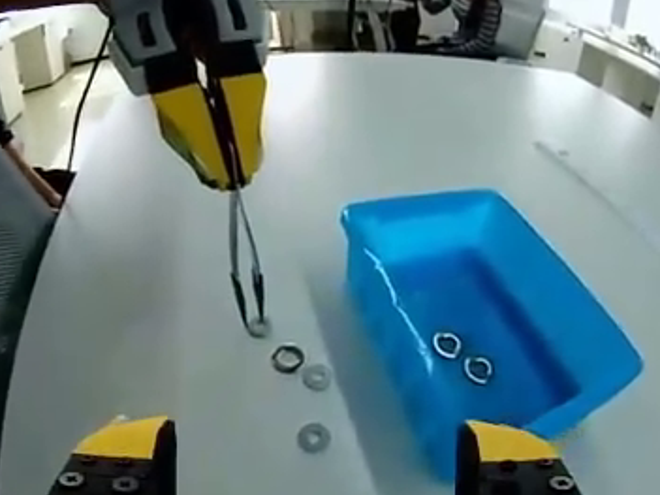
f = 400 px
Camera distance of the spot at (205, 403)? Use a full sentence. From where the picture was taken, the spot at (205, 403) is about 19.2 cm away.
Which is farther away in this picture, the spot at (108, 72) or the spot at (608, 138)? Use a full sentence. Measured from the camera, the farther of the spot at (108, 72) and the spot at (608, 138) is the spot at (108, 72).
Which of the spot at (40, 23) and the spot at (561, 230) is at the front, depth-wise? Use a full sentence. Comparing how far the spot at (40, 23) and the spot at (561, 230) are from the camera, the nearer is the spot at (561, 230).
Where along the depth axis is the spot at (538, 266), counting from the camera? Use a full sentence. In camera coordinates, the spot at (538, 266) has a depth of 23.2 cm.
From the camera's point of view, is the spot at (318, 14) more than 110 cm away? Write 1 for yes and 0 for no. 1
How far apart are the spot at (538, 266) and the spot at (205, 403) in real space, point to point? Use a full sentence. From the spot at (538, 266) to the spot at (205, 403) it is 21.6 cm.
